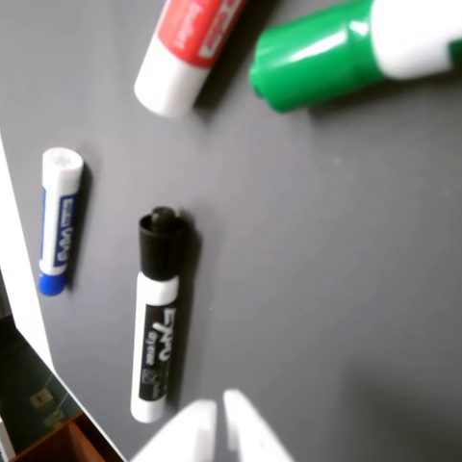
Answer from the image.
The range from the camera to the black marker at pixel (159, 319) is 139 mm.
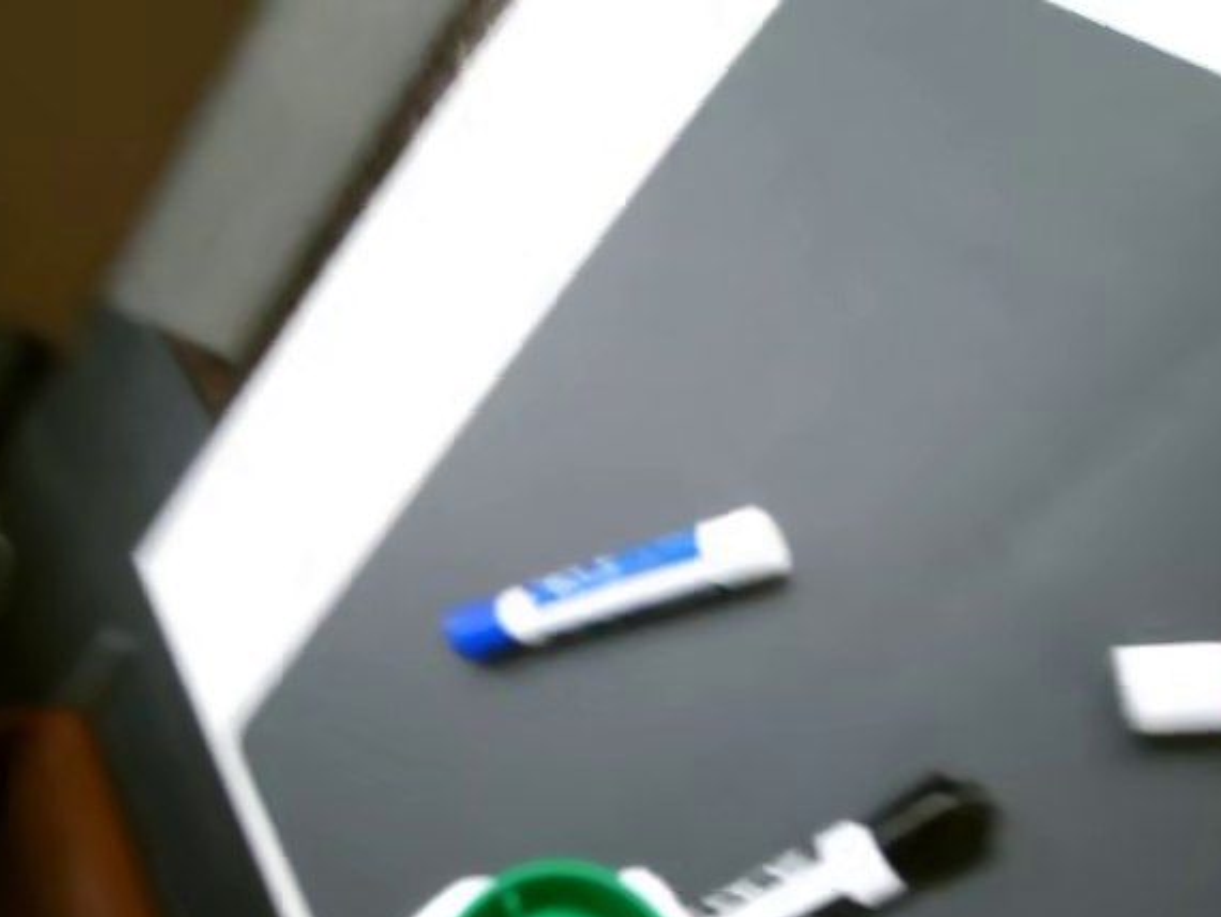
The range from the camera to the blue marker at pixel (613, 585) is 238 mm.
